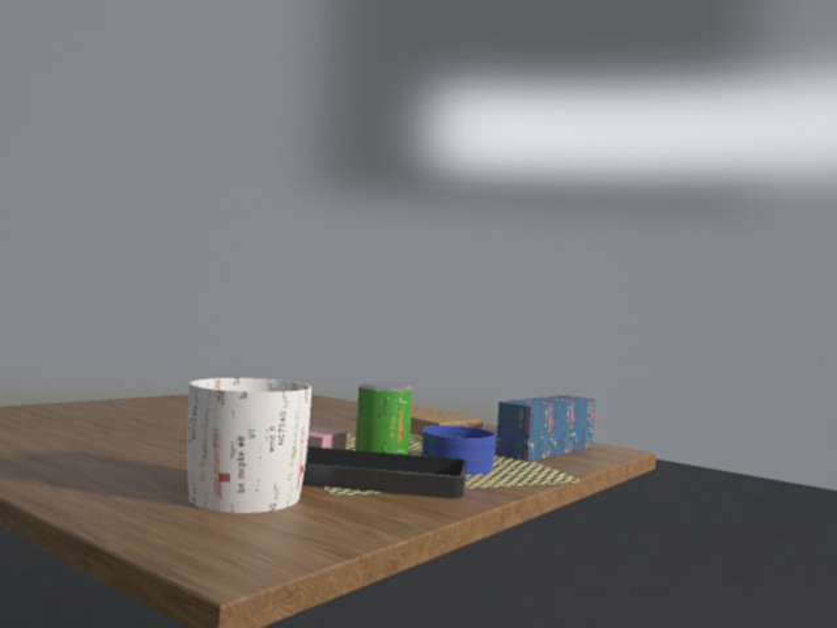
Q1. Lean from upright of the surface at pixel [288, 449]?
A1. Around 3 degrees.

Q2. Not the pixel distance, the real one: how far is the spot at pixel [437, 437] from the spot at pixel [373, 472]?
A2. Around 0.146 metres.

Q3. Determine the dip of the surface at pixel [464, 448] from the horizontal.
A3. Around 90 degrees.

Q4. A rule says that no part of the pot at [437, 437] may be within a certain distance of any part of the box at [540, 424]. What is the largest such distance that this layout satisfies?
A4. Around 0.062 metres.

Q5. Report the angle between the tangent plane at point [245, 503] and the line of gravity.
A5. Around 7 degrees.

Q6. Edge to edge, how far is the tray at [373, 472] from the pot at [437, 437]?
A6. Around 0.014 metres.

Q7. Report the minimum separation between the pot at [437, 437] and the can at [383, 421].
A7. Around 0.018 metres.

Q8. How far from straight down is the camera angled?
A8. Around 90 degrees.

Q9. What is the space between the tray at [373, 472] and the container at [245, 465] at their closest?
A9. Around 0.009 metres.

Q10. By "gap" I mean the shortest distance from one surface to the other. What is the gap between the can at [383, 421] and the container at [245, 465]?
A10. Around 0.142 metres.

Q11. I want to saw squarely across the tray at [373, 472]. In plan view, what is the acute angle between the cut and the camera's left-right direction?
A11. Around 84 degrees.

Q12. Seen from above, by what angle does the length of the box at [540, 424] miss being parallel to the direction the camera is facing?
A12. Around 41 degrees.

